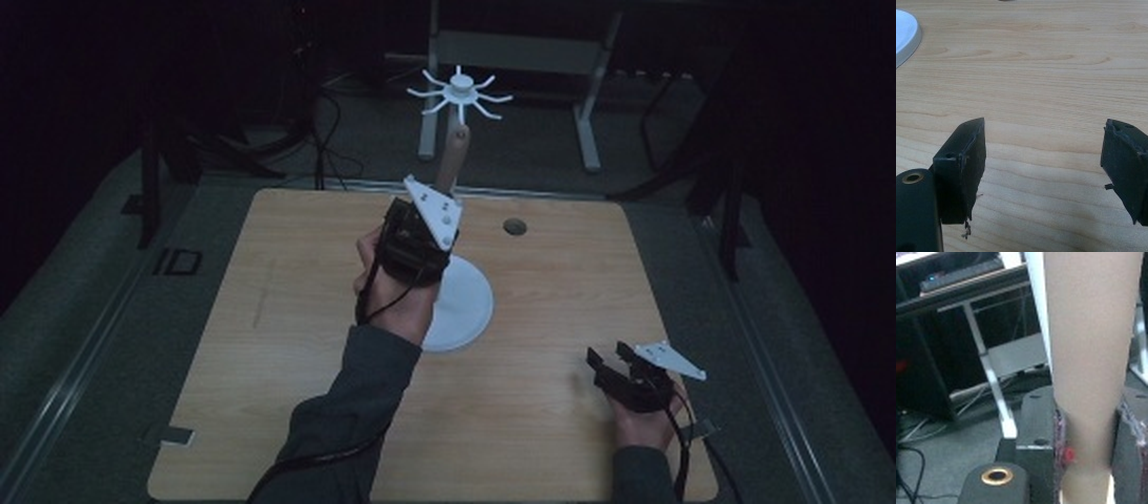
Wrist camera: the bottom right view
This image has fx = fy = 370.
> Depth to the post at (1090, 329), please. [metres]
0.08 m
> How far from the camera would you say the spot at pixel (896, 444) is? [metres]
1.74 m
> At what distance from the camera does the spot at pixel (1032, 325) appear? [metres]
1.85 m
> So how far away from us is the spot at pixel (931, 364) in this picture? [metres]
1.68 m
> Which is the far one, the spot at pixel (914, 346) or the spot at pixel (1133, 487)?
the spot at pixel (914, 346)
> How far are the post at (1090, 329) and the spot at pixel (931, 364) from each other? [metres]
1.66 m
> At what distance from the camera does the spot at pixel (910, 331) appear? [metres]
1.65 m
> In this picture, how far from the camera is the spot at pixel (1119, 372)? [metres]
0.08 m
